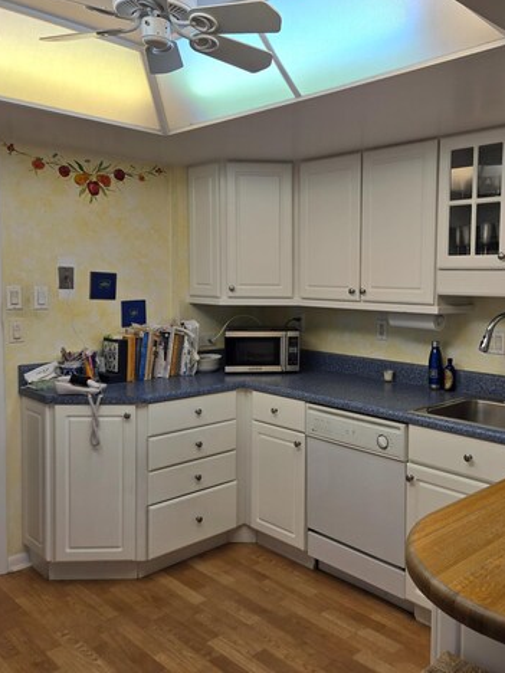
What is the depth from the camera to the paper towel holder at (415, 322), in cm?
292.8
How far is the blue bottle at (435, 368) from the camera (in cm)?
299.0
